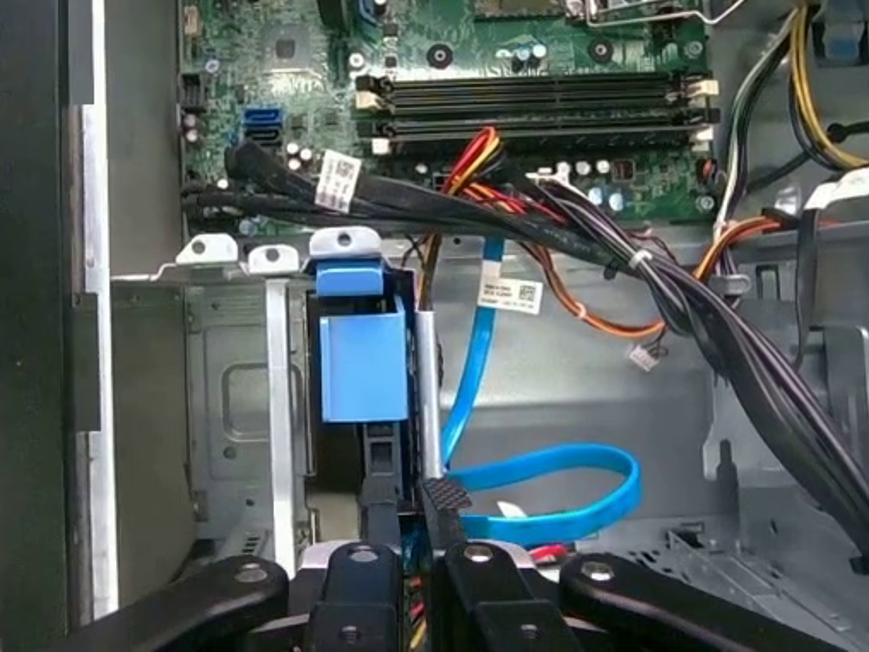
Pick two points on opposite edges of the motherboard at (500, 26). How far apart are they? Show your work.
Real size ≈ 24.2 cm
Endpoints: (182, 26), (705, 26)
Size in the image = 705 − 182 = 523 px
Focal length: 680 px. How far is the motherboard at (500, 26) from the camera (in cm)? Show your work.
Depth = focal length × real size ÷ size in the image = 680 × 24.2 ÷ 523 = 31.5 cm
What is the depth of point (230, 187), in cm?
30.1
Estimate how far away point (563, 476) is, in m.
0.320
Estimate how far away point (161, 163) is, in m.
0.274
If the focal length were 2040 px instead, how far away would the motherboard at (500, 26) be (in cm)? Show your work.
Depth = focal length × real size ÷ size in the image = 2040 × 24.2 ÷ 523 = 94.4 cm
